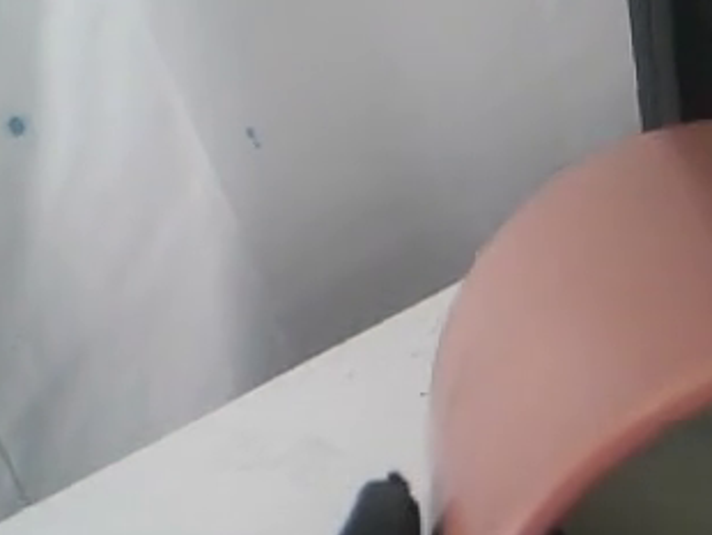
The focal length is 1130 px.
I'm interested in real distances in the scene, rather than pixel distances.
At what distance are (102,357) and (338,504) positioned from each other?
206mm

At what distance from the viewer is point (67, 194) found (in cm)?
61.1

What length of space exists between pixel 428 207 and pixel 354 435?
0.673 ft

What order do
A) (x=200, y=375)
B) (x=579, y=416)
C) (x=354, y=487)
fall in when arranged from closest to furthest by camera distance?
(x=579, y=416) → (x=354, y=487) → (x=200, y=375)

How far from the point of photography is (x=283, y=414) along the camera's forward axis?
0.580 meters

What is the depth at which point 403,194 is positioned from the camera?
0.701 meters

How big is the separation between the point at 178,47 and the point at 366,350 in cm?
18.9

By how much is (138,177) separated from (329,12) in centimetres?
13.9

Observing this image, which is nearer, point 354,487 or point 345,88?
point 354,487

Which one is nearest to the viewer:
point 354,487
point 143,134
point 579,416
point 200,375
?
point 579,416

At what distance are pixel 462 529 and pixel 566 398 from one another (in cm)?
1.4

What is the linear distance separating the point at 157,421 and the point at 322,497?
19.9 cm

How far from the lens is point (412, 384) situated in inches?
22.73

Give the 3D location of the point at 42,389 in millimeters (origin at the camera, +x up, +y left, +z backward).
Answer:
(-68, 175, -650)

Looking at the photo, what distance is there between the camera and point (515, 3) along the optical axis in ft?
2.236

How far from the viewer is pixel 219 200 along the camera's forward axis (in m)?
0.649

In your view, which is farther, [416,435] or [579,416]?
[416,435]

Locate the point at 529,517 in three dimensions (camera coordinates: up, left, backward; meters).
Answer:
(-0.019, -0.013, -0.083)

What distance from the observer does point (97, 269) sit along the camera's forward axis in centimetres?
63.5

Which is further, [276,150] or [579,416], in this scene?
[276,150]

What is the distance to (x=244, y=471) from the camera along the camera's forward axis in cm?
54.8

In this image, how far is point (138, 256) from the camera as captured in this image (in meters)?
0.641

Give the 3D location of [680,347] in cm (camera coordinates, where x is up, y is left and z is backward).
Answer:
(-0.6, -2.4, -8.3)
